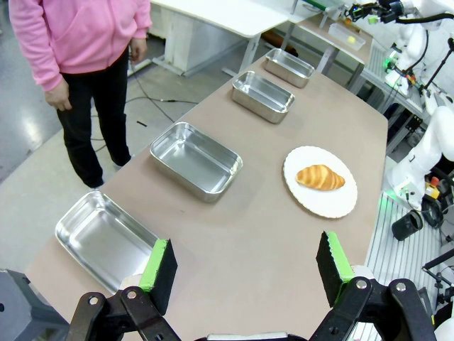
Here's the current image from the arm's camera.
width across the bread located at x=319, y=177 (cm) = 6.6
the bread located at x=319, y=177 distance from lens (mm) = 611
